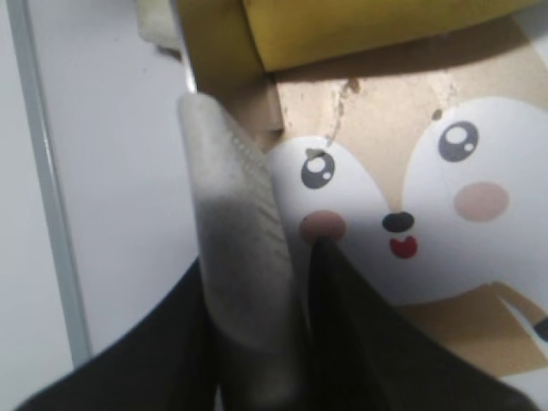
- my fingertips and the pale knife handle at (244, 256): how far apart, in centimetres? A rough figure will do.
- I'd put it at 4 cm.
